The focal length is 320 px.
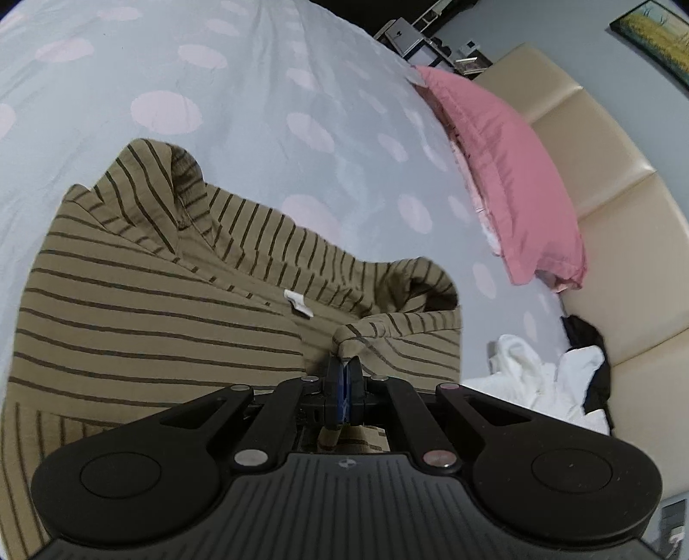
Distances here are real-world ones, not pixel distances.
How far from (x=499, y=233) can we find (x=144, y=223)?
2.017ft

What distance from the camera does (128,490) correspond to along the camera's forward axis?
4.0 cm

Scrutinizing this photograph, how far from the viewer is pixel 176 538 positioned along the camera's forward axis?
0.110 ft

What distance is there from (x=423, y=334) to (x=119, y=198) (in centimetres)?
22.0

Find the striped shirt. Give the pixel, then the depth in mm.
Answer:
(142, 293), 132 mm

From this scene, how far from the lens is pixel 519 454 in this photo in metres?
0.054

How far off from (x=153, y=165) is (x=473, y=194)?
0.637 metres

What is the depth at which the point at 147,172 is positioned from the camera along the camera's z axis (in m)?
0.145

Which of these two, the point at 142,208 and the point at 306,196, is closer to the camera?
the point at 142,208

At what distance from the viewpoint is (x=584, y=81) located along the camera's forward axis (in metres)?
0.822

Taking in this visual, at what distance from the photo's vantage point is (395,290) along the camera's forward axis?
251 mm

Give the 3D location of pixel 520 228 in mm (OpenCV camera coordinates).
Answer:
(360, -125, 602)

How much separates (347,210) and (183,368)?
22.9 centimetres

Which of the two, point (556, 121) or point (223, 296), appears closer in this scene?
point (223, 296)

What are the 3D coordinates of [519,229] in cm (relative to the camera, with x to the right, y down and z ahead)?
(35.8, -12.3, 60.2)

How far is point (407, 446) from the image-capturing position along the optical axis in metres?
0.065

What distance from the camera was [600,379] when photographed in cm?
61.3

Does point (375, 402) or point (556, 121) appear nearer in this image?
point (375, 402)

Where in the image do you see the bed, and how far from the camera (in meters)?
(258, 77), 0.324 meters
